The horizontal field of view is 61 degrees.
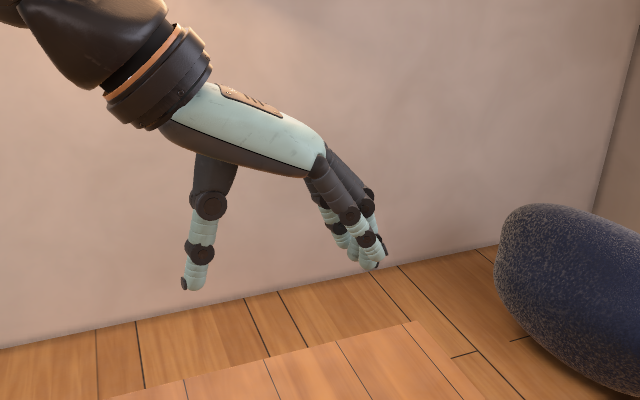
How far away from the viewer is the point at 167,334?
1864mm

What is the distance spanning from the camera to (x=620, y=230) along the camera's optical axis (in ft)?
5.411

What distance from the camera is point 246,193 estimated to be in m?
1.885

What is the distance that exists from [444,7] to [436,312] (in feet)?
3.523

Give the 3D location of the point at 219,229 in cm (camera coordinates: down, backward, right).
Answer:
(10.2, -190.3, -34.9)

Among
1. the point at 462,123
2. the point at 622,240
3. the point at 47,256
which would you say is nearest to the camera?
the point at 622,240

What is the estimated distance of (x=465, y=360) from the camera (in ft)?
5.809

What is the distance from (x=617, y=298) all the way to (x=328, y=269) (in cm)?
101.0

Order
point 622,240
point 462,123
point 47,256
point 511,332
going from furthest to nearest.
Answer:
point 462,123
point 511,332
point 47,256
point 622,240

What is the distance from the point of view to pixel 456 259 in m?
2.328

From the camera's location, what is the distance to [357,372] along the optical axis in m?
0.679

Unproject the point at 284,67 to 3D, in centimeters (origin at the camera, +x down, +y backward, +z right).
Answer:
(-42.3, -175.1, -11.3)

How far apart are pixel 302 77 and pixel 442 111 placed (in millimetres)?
580

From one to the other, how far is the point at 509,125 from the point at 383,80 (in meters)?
0.623

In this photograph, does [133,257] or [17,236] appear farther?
[133,257]

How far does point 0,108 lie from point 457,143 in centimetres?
154.5

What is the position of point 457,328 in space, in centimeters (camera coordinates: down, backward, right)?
(44.9, -191.6, 48.0)

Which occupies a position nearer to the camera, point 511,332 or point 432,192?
point 511,332

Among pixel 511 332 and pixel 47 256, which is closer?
pixel 47 256

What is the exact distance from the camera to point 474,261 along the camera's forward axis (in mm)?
2316

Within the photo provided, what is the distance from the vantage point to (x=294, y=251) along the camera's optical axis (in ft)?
6.753

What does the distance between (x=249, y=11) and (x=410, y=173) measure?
86.4 centimetres

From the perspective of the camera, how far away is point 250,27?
1.660 metres
